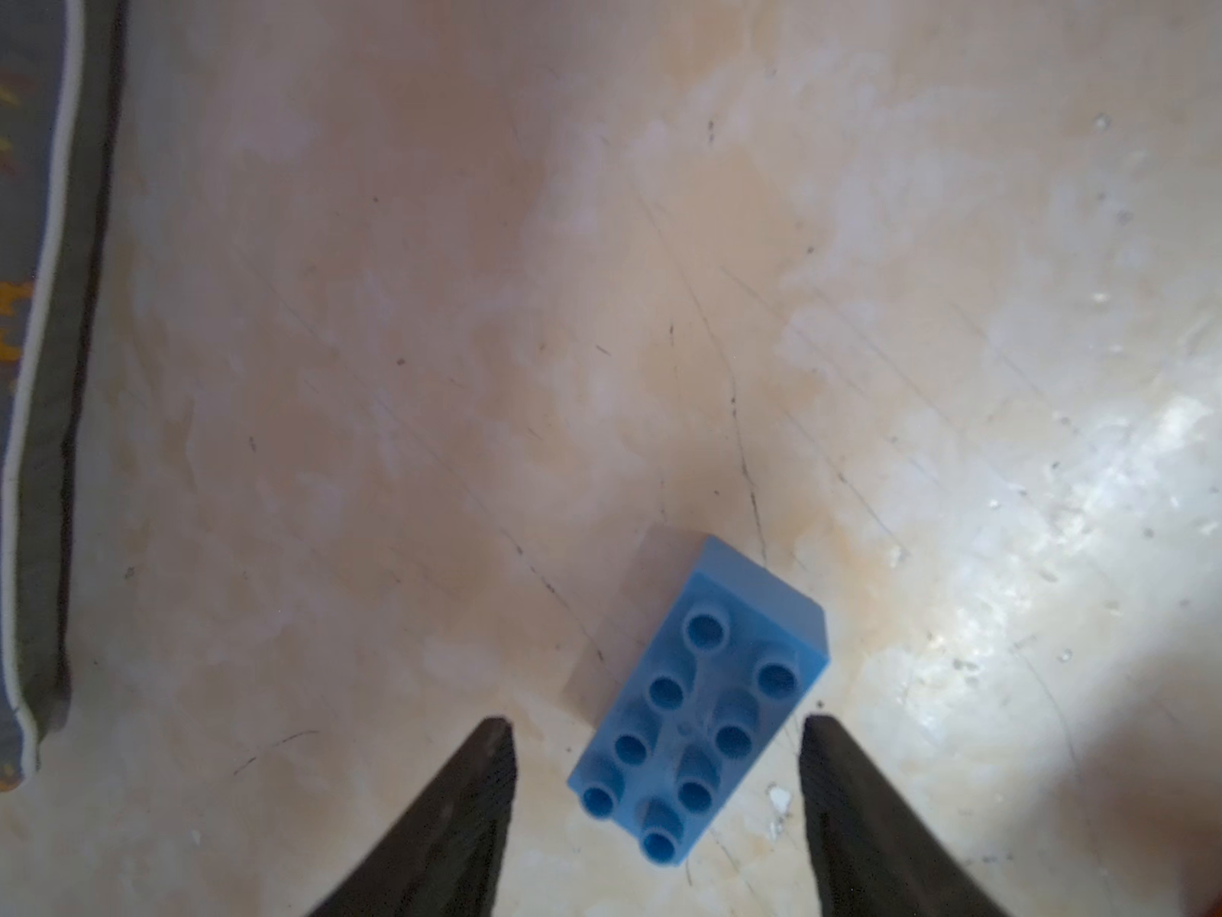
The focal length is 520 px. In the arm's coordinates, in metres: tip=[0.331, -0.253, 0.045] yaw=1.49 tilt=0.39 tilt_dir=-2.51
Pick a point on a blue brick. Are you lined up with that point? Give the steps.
Blue brick: pixel (698, 698)
Spot straight below the gripper: (671, 697)
Offset right in the picture ≈ 0.005 m
Offset up in the picture ≈ -0.002 m
Picture right, in the arm's axes = (cos(yaw), sin(yaw)) = (cos(1.49), sin(1.49)) = (0.081, 0.997)
Picture up, in the arm's axes = (-sin(yaw), cos(yaw)) = (-0.997, 0.081)
Move = offset right · picture right + offset up · picture up = 0.005 · (0.081, 0.997) + (-0.002) · (-0.997, 0.081) = (0.002, 0.005) m
Target = tip + move = (0.331, -0.253) + (0.002, 0.005) = (0.333, -0.248) m
Length of the move = √(0.002² + 0.005²) = 0.005 m
Lined up (within 0.02 m)? 0.005 < 0.02, so yes
